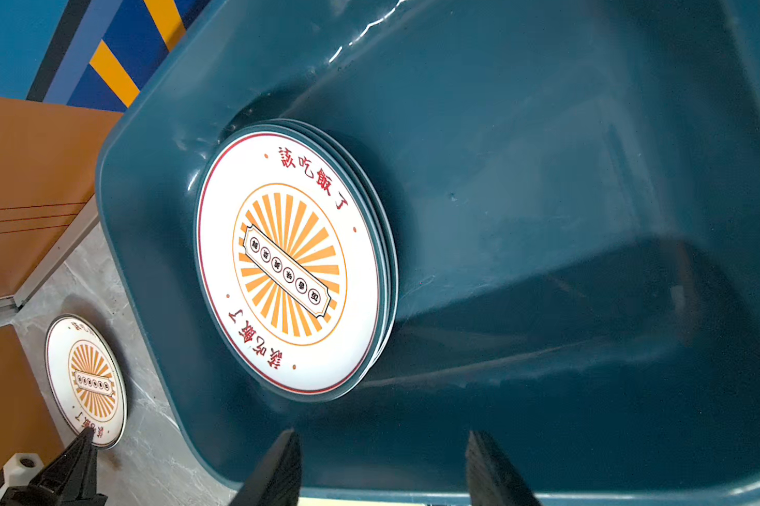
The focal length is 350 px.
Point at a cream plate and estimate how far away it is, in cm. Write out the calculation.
Pixel: (82, 369)
Endpoints: (59, 317), (112, 445)
Span in the image = √((112 - 59)² + (445 - 317)²) = 139 px
Real span ≈ 18.8 cm
Depth = focal length × real span / span in the image = 350 × 18.8 / 139 = 47.3 cm
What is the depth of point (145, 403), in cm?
44.7
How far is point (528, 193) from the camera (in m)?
0.183
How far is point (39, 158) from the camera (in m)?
0.349
